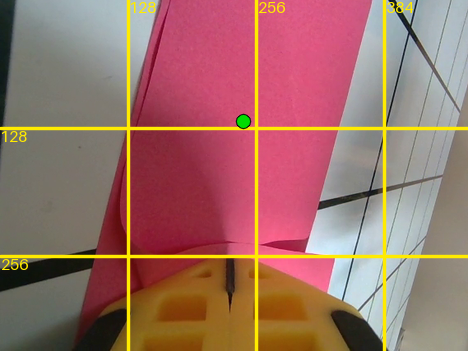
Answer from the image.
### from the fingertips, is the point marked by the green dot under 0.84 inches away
No.

